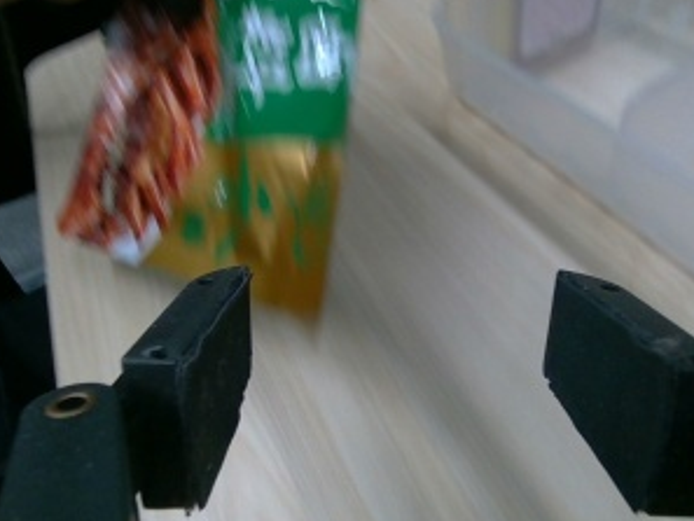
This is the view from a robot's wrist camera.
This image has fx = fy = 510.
- Order the spot at (202, 164) and the spot at (568, 332) by distance to the camera: which is closest? Return JSON.
- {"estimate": "spot at (568, 332)"}
- Order the spot at (89, 57) and the spot at (400, 68) by distance to the camera: which is closest? Return JSON.
- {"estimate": "spot at (400, 68)"}
- Order the spot at (452, 153) and the spot at (515, 234) by distance to the camera: which is closest? Return JSON.
- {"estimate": "spot at (515, 234)"}
- Distance of the spot at (286, 134) from the lens? (in cm) Return JSON.
- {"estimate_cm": 18.0}
- Work out how far the spot at (89, 57) is from the spot at (568, 332). (in cm) Return JSON.
- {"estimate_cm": 48.9}
